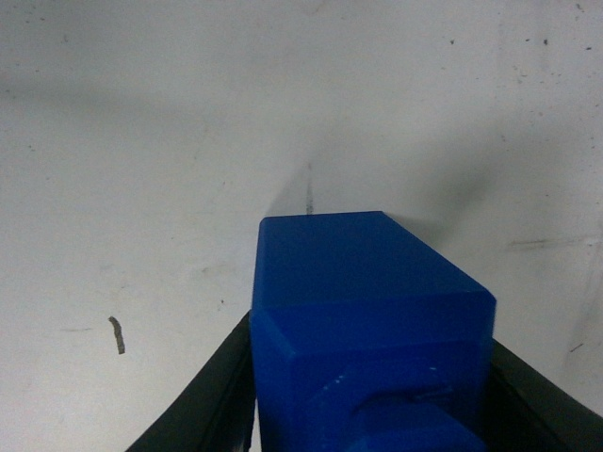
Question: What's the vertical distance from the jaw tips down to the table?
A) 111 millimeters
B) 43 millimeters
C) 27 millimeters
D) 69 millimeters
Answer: B) 43 millimeters

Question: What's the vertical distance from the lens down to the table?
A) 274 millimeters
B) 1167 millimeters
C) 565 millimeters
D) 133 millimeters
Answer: D) 133 millimeters

